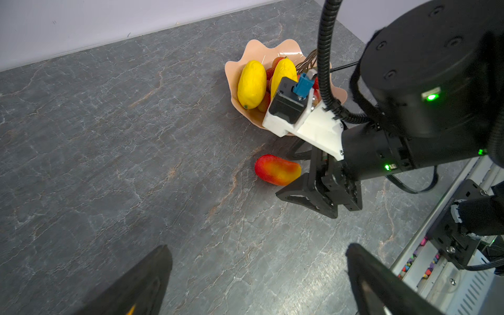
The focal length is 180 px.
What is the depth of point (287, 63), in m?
0.32
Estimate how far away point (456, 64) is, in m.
0.09
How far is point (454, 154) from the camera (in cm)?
13.8
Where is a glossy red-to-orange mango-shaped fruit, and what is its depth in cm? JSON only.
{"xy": [277, 171], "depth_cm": 30.5}
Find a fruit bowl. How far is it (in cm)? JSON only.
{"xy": [256, 51], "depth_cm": 40.6}
